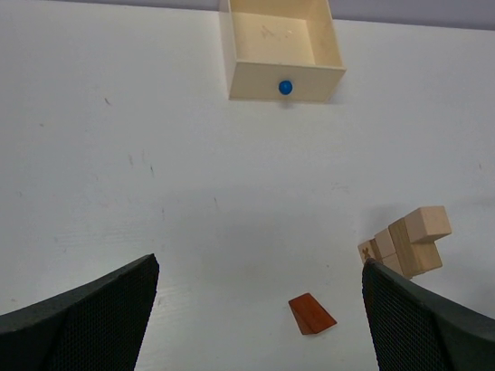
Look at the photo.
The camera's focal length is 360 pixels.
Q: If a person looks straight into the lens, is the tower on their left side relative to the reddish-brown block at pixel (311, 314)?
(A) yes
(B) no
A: A
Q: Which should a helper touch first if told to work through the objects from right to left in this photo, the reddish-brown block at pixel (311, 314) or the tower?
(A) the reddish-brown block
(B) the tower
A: B
